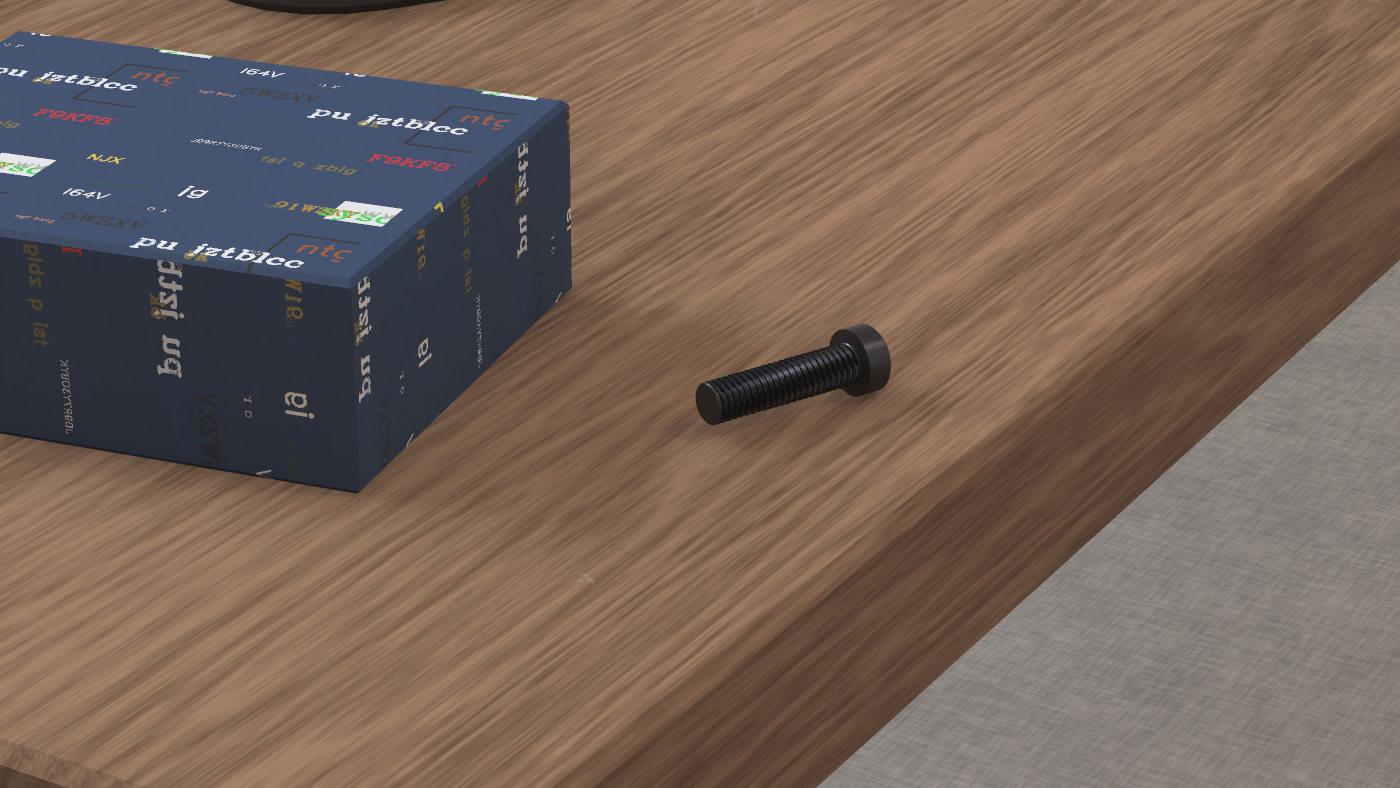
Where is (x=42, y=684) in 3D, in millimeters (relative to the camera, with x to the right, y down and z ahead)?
(-75, 33, 409)

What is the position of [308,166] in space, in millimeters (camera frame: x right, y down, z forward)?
(-52, -30, 478)

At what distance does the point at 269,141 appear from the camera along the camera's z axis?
0.487 meters

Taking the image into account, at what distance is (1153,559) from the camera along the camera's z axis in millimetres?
1835

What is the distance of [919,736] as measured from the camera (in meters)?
1.670

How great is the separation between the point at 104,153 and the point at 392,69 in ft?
0.411

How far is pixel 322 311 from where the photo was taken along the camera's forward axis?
1.458 feet

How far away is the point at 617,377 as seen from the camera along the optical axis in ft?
1.600

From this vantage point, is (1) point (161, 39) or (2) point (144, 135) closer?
(2) point (144, 135)

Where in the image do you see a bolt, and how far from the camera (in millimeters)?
(800, 377), 474 millimeters

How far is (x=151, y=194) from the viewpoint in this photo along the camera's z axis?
46.9cm

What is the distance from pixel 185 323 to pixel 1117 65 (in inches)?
8.24

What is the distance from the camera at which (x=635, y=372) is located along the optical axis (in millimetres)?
489

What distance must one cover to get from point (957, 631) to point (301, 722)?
105 mm

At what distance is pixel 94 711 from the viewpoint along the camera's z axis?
0.404 m

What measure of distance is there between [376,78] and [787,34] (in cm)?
12.6

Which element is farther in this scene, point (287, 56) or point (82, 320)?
point (287, 56)

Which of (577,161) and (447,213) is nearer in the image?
(447,213)
